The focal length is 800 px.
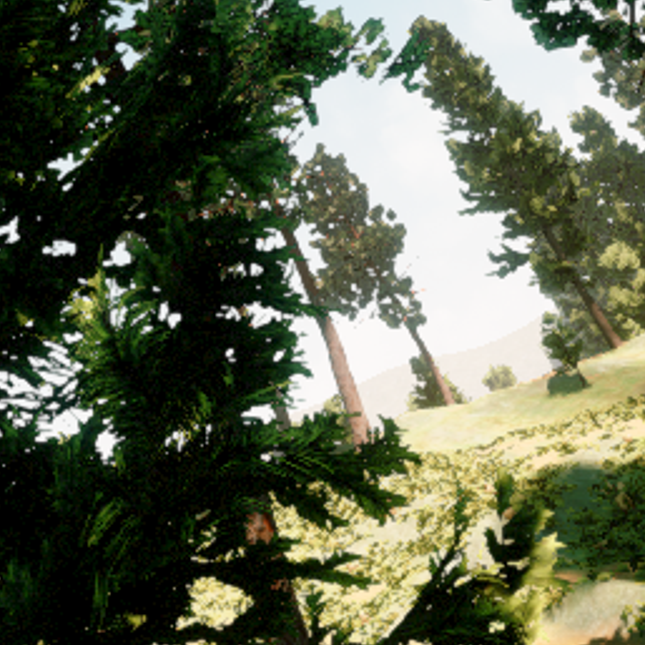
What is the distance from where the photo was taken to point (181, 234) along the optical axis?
3.32 m

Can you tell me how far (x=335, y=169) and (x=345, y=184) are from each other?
1.65 meters

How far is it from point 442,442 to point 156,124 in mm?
38005

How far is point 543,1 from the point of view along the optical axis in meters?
21.2

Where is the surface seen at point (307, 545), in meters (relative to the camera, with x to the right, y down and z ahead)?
(-0.86, 7.26, 30.66)

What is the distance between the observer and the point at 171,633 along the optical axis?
4.23 m

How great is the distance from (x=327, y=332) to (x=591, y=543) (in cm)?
1784

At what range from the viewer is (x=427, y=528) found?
94.0ft

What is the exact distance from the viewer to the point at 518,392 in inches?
1760

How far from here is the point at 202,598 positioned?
98.0 ft

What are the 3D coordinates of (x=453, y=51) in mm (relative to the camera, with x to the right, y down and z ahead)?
(9041, -19184, 55966)

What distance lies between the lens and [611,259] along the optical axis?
66.5 metres

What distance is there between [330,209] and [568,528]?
129 feet

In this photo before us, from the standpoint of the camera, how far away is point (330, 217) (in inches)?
2486

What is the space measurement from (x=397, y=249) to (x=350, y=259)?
4848 mm

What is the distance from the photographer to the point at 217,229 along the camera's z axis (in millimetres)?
3478

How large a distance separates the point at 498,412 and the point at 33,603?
41344 mm

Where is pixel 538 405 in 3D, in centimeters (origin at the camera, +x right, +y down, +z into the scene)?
(958, 320, 4186)
